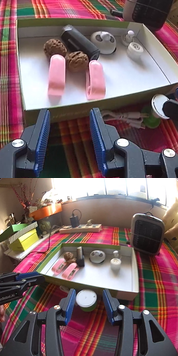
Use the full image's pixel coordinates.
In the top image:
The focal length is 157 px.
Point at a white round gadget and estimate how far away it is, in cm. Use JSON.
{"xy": [104, 42], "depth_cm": 23.7}
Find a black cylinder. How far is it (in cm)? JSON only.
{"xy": [81, 42], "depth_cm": 21.0}
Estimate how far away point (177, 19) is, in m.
0.643
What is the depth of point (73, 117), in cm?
15.9
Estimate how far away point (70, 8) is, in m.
0.339
